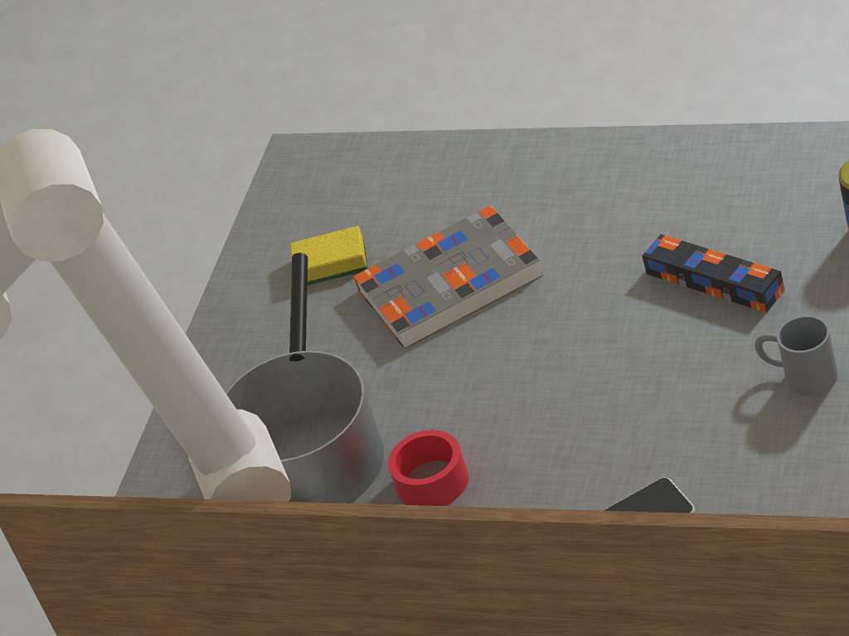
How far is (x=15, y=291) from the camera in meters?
5.28

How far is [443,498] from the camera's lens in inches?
135.22

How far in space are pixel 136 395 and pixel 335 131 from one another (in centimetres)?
76.4

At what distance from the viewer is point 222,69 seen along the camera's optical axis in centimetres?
565.5

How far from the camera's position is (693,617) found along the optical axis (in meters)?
3.11

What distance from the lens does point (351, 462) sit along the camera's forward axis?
11.329 feet

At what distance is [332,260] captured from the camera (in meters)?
3.80

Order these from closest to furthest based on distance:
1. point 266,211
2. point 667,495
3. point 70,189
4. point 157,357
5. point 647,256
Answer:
point 70,189 < point 157,357 < point 667,495 < point 647,256 < point 266,211

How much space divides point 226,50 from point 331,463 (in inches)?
94.92

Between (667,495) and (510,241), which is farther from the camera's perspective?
(510,241)

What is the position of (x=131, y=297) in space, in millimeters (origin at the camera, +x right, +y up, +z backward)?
(-332, 23, -3040)

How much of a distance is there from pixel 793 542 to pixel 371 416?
0.71 m

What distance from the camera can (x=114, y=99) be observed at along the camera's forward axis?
5.67 meters

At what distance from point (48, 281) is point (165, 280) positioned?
25.3 centimetres

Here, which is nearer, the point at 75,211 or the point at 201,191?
the point at 75,211

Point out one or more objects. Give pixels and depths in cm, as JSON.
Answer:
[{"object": "mug", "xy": [803, 354], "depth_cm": 337.6}, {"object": "box", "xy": [714, 272], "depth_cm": 358.0}]

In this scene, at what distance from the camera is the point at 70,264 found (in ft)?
9.80

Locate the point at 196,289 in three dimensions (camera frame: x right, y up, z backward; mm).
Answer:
(-437, 55, -5152)
